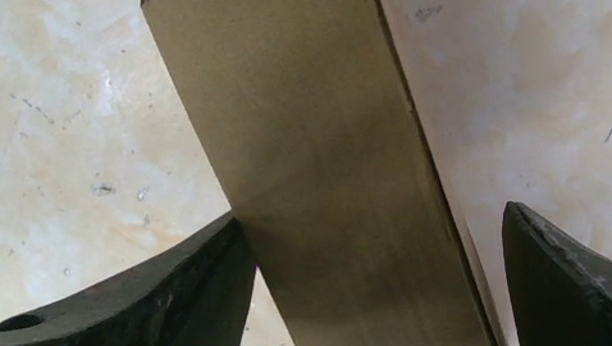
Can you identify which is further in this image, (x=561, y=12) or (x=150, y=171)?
(x=150, y=171)

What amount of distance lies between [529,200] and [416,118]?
0.14 m

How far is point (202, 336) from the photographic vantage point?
0.347 feet

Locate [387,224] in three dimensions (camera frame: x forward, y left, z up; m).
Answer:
(0.118, -0.018, -0.011)

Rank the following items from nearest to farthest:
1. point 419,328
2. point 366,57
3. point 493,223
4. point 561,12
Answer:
point 366,57
point 419,328
point 561,12
point 493,223

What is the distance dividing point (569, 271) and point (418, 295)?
3.9 cm

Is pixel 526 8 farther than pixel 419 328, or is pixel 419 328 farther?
pixel 526 8

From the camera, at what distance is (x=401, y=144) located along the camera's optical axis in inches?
4.35

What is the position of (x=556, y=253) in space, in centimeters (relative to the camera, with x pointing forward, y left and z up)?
(9.9, -4.7, -1.5)

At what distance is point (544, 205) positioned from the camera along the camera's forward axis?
0.731 feet

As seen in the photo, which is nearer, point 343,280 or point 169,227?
point 343,280

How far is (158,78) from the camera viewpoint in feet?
0.72

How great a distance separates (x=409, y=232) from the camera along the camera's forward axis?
117mm

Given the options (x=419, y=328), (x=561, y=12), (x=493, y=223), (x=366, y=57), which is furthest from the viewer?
(x=493, y=223)

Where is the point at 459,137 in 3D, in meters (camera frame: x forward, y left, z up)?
(0.218, -0.062, 0.014)

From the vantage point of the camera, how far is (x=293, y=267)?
0.420 feet

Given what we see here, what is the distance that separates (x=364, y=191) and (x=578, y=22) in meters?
0.14

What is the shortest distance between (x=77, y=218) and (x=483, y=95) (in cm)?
17.0

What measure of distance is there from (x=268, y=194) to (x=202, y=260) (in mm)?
21

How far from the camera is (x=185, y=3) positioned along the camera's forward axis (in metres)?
0.11

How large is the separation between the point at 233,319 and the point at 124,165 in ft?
0.41

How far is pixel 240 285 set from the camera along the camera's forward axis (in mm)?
131

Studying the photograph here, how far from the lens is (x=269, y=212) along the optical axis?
4.89 inches
